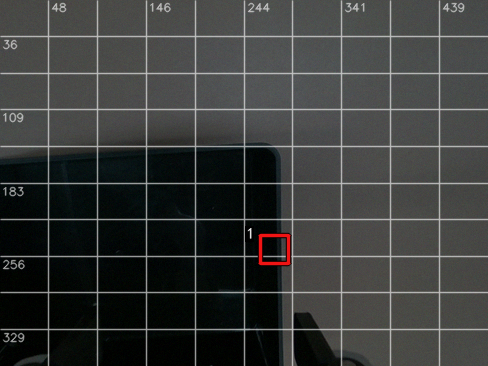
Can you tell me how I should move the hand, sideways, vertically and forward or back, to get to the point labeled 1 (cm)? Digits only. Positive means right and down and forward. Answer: 6.0, -0.2, 12.5
